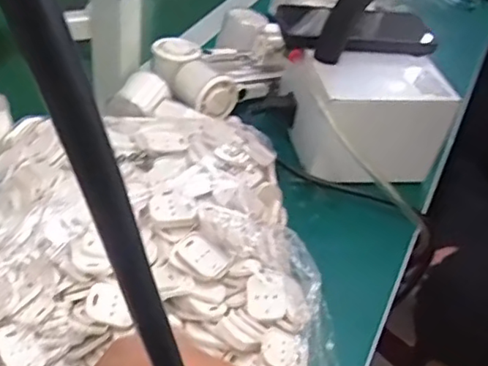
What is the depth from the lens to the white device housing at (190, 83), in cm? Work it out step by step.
Opposite edges: (156, 40), (229, 113)
Actual size across the view ≈ 12.1 cm
Size in the image = √((229 − 156)² + (113 − 40)²) = 103 px
Focal length ≈ 570 px
Distance = focal length × actual size / size in the image = 570 × 12.1 / 103 = 67.0 cm
